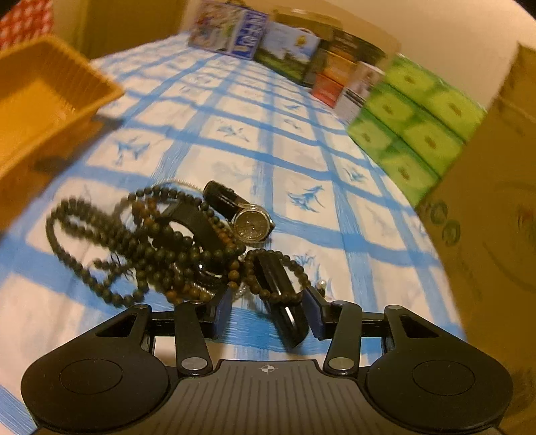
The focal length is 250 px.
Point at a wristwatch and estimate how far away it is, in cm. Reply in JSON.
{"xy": [252, 224], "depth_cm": 21.4}
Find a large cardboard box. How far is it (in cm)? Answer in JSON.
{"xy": [479, 215], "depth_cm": 25.9}
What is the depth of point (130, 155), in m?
0.244
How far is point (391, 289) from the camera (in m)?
0.240
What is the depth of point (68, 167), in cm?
19.9
